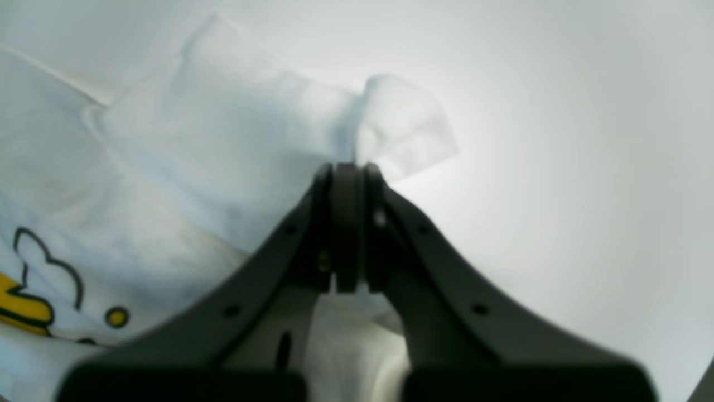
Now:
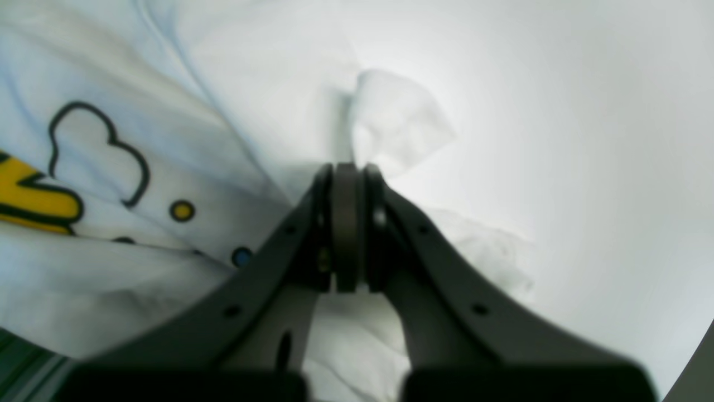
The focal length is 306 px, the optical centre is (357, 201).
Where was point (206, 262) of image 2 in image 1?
hidden
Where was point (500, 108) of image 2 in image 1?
hidden
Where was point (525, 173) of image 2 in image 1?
hidden
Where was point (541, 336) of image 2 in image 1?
on the gripper
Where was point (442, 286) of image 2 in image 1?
on the gripper
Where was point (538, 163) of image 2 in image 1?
hidden
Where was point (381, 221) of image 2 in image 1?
on the gripper
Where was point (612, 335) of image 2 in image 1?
out of view
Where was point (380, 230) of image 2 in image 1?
on the gripper
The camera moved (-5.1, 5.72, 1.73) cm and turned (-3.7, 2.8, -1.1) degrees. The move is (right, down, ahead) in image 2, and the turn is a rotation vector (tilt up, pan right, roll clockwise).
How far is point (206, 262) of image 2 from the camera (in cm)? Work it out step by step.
Same point in image 1: hidden, so can't triangulate
Estimated depth ≈ 14.9 cm
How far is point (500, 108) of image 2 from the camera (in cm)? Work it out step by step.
Same point in image 1: hidden, so can't triangulate
Estimated depth ≈ 15.7 cm
